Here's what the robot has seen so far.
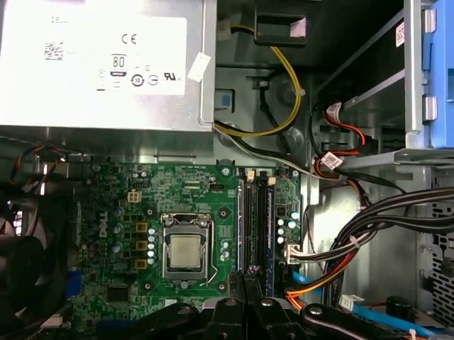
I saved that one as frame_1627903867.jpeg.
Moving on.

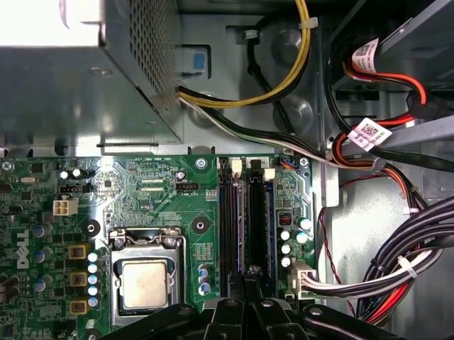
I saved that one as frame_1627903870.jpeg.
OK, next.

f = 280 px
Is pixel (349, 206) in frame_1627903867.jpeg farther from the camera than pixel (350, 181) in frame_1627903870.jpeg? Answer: Yes
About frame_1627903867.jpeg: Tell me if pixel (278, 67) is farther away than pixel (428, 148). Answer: Yes
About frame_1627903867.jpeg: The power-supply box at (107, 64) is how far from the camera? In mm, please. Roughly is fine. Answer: 148 millimetres
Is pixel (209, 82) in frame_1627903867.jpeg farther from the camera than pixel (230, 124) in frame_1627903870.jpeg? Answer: No
